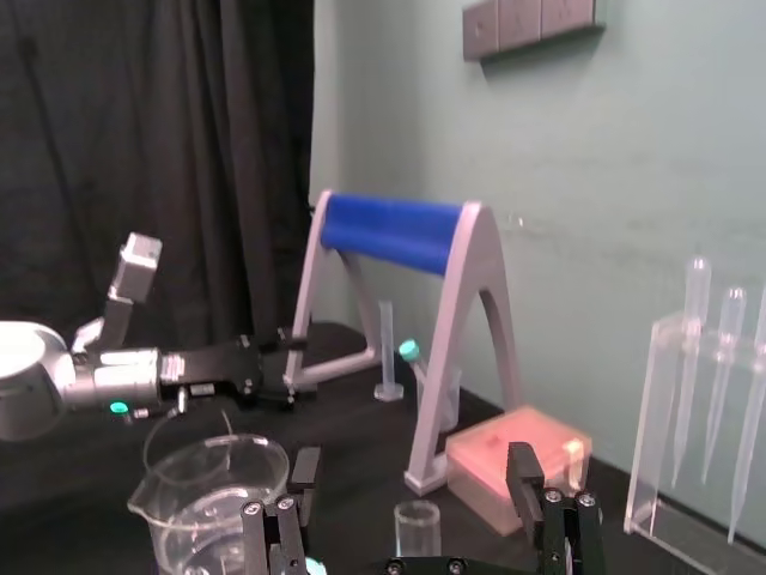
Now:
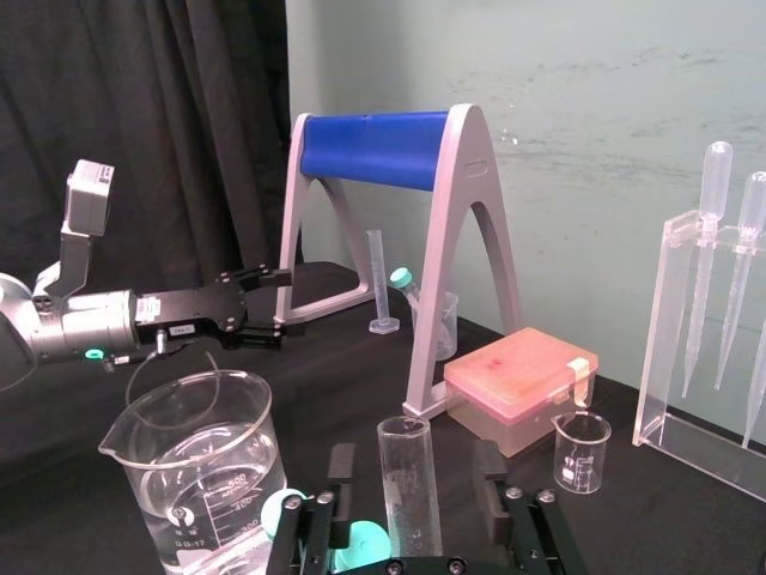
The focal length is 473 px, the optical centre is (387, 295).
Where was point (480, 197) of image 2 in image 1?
[487, 284]
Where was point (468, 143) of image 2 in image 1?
[478, 237]
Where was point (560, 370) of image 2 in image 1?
[556, 451]
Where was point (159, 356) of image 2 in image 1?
[180, 414]
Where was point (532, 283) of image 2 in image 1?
[532, 355]
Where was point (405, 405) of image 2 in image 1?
[406, 475]
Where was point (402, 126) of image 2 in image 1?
[419, 215]
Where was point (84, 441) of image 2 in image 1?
[97, 492]
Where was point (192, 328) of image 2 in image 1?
[211, 388]
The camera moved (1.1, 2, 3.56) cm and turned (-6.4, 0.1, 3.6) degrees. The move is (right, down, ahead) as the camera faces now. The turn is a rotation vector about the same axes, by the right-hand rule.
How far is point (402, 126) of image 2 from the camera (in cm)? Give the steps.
Same point in image 1: (419, 215)
Lens distortion: small
Corrected for the turn = (419, 215) rotated by (6.4, -0.1, -3.6) degrees = (412, 158)
Parallax in y = 158 − 126 = 32 px
Pixels from centre = 158 − 295 = -137 px
Depth = (focal length × move down − pixels from centre × move ahead) ÷ parallax = (473 × 2 − (-137) × 3.56) ÷ 32 = (946 − (-487.72)) ÷ 32 = 1433.72 ÷ 32 = 44.8 cm
